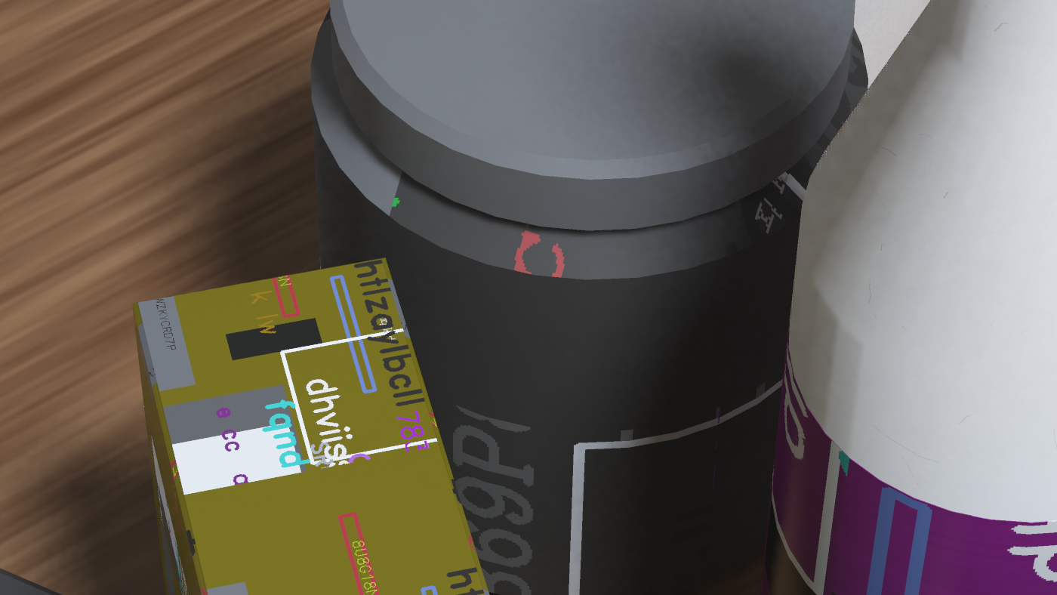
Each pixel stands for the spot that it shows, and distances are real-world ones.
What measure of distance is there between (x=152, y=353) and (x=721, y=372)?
0.094 m

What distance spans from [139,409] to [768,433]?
12.0 centimetres

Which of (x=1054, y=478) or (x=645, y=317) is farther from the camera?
(x=645, y=317)

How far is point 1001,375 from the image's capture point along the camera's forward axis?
1.378ft

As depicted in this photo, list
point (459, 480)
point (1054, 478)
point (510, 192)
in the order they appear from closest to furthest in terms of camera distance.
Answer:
point (1054, 478), point (510, 192), point (459, 480)

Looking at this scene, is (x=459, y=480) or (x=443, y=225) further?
(x=459, y=480)

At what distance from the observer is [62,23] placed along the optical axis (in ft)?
2.181

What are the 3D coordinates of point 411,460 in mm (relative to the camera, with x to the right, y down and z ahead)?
(-17, 23, 475)

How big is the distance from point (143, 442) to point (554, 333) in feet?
0.363

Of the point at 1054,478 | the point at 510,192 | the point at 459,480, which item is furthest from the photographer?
the point at 459,480

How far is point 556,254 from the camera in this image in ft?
1.649

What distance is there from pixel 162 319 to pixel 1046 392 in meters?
0.139

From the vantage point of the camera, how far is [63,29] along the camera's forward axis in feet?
2.176

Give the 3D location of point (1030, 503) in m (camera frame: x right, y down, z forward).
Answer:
(0.065, 0.027, 0.436)

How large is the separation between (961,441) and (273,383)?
0.353 ft

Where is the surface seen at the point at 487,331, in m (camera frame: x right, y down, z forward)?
(-0.006, 0.005, 0.516)

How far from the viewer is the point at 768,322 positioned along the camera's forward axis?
525 millimetres

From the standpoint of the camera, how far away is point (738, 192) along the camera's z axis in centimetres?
50.3

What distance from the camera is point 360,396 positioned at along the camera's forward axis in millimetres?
483

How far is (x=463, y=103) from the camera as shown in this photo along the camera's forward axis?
49.9 cm

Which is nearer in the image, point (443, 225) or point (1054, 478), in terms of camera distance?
point (1054, 478)

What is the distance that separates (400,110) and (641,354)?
54 millimetres

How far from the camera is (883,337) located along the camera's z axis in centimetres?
42.6
